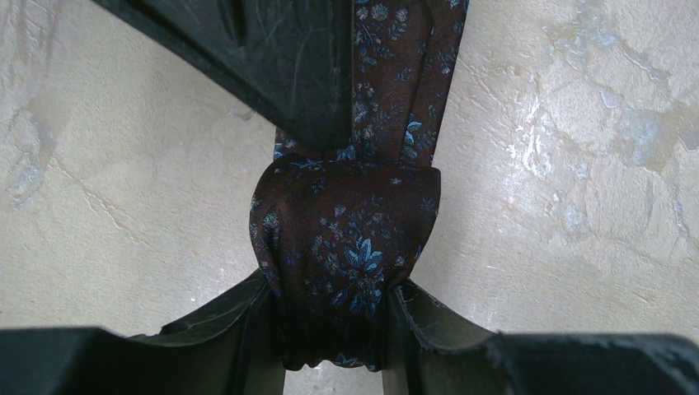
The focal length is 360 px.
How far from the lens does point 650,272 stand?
15.3cm

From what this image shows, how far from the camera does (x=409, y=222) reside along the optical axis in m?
0.12

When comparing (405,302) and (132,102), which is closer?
(405,302)

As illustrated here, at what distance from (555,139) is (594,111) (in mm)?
20

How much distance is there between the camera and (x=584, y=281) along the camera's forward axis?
155mm

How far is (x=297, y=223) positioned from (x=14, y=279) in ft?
0.53

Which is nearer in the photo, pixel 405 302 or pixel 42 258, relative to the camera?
pixel 405 302

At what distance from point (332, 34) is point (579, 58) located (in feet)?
0.43

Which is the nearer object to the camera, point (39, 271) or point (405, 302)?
point (405, 302)

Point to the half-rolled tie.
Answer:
(345, 222)

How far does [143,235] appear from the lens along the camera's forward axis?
168mm

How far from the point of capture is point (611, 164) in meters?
0.15

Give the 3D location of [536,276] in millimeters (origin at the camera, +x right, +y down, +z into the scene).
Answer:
(81, 34, 156)

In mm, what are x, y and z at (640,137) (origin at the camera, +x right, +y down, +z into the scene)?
(123, -27, 151)

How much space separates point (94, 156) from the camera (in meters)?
0.17

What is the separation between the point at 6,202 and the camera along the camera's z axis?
0.563ft

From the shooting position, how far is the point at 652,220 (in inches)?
5.99

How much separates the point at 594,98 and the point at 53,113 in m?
0.25
